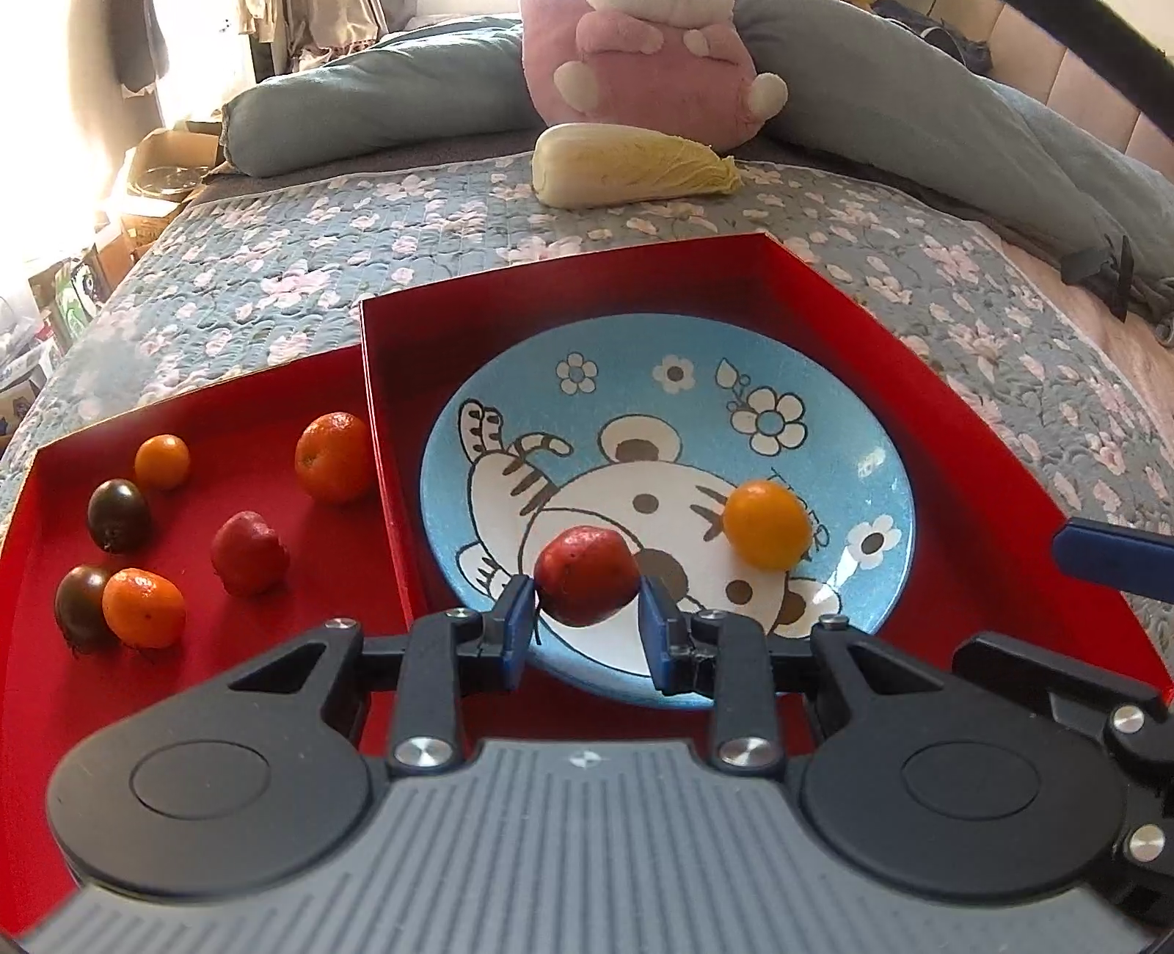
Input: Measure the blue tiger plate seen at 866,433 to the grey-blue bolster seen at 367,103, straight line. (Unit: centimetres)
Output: 69.1 cm
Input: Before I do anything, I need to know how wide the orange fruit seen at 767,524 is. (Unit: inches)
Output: 1.3 in
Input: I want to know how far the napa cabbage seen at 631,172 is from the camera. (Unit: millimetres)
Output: 441 mm
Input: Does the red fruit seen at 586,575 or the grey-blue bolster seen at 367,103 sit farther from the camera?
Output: the grey-blue bolster
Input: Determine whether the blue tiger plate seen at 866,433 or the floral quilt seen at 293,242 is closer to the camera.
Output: the blue tiger plate
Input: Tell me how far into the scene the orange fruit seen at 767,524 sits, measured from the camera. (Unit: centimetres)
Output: 19.7 cm
